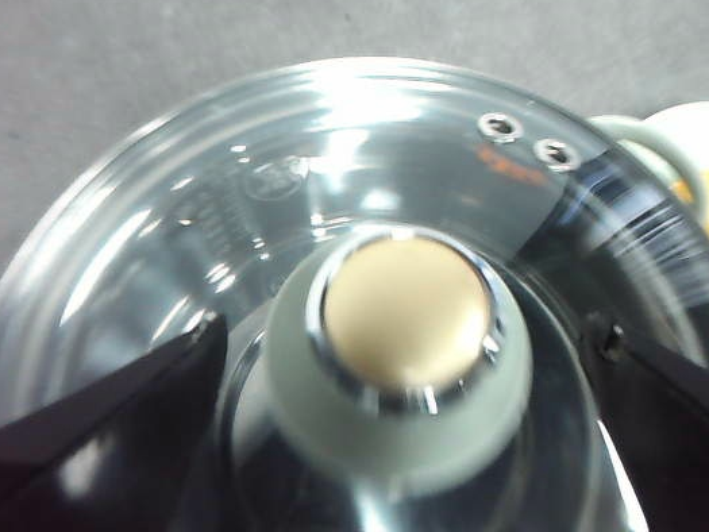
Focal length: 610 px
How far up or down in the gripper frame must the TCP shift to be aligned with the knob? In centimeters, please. 0.7 cm down
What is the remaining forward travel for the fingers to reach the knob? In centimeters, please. 0.6 cm
